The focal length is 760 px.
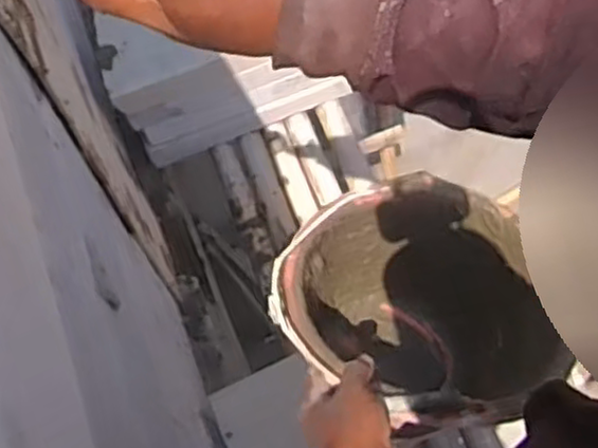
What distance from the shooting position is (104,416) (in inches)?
20.71

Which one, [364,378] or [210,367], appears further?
[210,367]

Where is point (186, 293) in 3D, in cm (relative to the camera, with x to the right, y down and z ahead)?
(-22.0, 13.6, 150.5)

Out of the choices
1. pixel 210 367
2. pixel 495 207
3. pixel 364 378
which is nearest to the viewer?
pixel 364 378

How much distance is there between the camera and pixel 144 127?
1.46m

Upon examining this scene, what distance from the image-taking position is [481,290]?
86.7 cm

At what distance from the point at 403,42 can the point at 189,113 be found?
1213 millimetres

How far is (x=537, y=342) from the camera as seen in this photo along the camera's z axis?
841 mm

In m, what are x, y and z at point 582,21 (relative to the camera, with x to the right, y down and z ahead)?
(0.120, -0.086, 0.318)

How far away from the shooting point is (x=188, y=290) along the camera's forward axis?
59.85 inches

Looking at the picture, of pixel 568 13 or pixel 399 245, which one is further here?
pixel 399 245

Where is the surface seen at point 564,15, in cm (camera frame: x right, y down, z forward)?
(11.3, -8.9, 31.7)

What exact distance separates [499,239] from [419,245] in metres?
0.10

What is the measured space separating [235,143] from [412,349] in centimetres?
78.3

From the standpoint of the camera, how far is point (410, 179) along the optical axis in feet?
2.72

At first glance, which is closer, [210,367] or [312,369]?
[312,369]

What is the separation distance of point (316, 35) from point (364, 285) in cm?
62.6

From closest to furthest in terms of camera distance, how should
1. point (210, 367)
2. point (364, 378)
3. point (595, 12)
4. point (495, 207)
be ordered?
point (595, 12), point (364, 378), point (495, 207), point (210, 367)

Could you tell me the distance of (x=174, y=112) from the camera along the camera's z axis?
1.47m

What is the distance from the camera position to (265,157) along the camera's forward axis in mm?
1588

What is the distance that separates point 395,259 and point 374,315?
8.5cm

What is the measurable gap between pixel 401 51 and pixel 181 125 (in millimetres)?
1216

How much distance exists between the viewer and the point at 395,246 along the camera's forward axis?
88.4 centimetres
